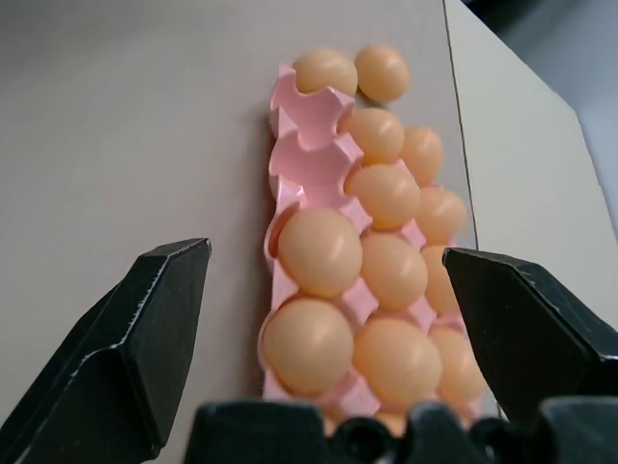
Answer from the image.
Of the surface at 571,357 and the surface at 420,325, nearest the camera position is the surface at 571,357.
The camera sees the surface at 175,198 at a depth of 18.3 cm.
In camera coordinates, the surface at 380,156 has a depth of 22.7 cm.
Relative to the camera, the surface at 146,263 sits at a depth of 7.2 cm.
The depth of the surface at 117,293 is 6.5 cm.
